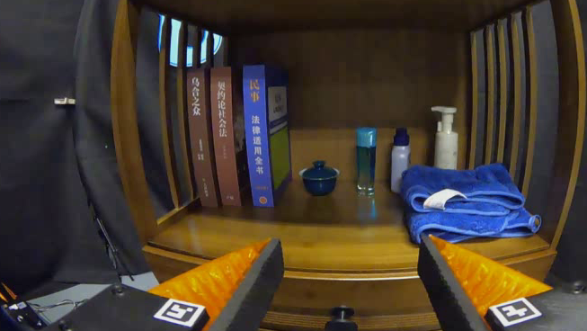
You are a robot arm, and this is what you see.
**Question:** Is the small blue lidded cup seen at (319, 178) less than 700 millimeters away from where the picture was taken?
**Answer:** yes

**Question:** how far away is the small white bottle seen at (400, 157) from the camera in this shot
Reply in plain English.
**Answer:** It's roughly 502 millimeters from the lens.

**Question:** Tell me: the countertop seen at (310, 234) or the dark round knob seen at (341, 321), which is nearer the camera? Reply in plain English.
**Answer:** The dark round knob is nearer the lens.

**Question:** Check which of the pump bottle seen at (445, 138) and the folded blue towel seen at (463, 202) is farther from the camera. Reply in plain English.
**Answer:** Farther: the pump bottle

